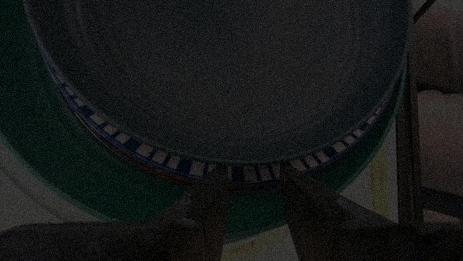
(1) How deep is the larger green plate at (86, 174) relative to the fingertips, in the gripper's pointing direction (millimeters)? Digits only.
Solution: 9
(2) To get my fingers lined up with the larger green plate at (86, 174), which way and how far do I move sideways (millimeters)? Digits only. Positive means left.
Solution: +86
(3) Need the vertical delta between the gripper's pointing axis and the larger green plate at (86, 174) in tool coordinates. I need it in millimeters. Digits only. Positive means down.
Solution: +6
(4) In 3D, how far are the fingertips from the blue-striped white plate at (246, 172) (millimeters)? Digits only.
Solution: 6
